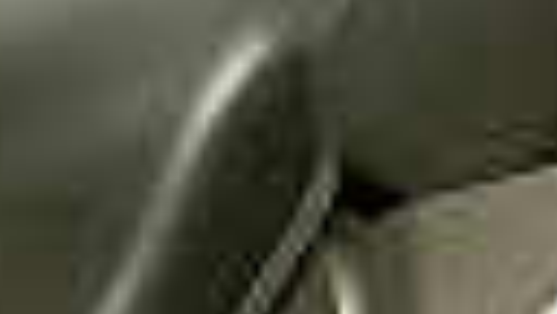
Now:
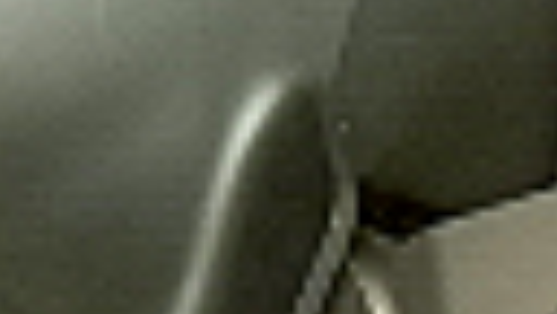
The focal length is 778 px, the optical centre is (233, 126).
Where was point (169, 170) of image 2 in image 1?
[136, 112]
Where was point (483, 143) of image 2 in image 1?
[475, 143]
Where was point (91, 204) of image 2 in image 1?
[42, 136]
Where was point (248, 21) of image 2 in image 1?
out of view
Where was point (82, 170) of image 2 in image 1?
[38, 95]
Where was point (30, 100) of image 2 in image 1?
out of view
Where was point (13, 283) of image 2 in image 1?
out of view
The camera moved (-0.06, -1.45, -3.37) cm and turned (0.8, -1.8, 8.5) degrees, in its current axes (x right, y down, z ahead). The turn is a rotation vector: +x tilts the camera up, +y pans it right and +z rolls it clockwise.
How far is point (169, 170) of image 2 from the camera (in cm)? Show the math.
In image 1: (136, 112)
Lens distortion: small
Without the rotation = (136, 112) rotated by (-0.8, 1.8, -8.5) degrees = (160, 135)
Disparity in y = 135 - 170 = -35 px
Pixels from centre = 135 - 126 = 9 px
Depth = (focal length × move down - pixels from centre × move ahead) / disparity = (778 × (-1.45) - 9 × (-3.37)) / (-35) = (-1128.1 - (-30.33)) / (-35) = -1097.77 / (-35) = 31.4 cm
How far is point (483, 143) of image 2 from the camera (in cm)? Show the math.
In image 1: (475, 143)
Lens distortion: small
Without the rotation = (475, 143) rotated by (-0.8, 1.8, -8.5) degrees = (503, 116)
Disparity in y = 116 - 143 = -27 px
Pixels from centre = 116 - 126 = -10 px
Depth = (focal length × move down - pixels from centre × move ahead) / disparity = (778 × (-1.45) - (-10) × (-3.37)) / (-27) = (-1128.1 - 33.7) / (-27) = -1161.8 / (-27) = 43.0 cm
